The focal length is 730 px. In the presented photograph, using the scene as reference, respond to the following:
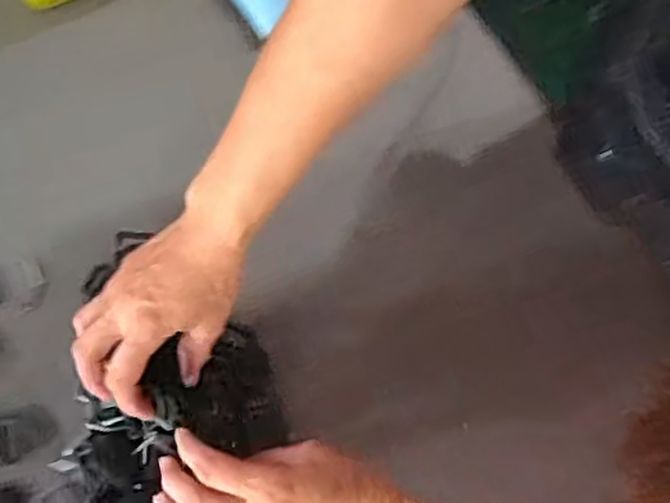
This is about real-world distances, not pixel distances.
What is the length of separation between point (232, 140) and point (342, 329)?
206mm

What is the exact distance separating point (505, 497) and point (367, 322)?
0.141m

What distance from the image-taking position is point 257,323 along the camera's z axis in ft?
1.788

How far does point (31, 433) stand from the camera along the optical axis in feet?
1.588

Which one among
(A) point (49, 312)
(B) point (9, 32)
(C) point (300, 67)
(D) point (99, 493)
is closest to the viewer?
(C) point (300, 67)

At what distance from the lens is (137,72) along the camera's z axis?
573 mm

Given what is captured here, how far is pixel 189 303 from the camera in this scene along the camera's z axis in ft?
1.422

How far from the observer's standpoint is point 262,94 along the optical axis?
1.275ft

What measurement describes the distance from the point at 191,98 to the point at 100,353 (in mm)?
226

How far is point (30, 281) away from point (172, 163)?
0.458ft

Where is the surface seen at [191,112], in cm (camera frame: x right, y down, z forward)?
(-11.2, -11.0, 56.2)

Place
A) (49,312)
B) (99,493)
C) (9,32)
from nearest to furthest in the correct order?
(99,493)
(49,312)
(9,32)

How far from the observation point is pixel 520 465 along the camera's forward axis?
1.760 ft

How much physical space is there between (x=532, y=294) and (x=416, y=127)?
157mm

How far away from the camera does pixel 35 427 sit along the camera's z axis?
0.486m

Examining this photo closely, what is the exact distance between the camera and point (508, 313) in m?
0.582

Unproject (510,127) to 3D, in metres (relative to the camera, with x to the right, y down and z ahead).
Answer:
(0.139, -0.103, 0.631)

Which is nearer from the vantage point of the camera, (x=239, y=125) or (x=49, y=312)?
(x=239, y=125)

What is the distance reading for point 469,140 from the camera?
63.0cm

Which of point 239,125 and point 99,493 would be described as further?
point 99,493

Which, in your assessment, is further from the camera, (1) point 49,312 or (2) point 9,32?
(2) point 9,32

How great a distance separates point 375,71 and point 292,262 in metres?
0.222

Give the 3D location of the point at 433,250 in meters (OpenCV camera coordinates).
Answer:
(0.072, -0.002, 0.591)
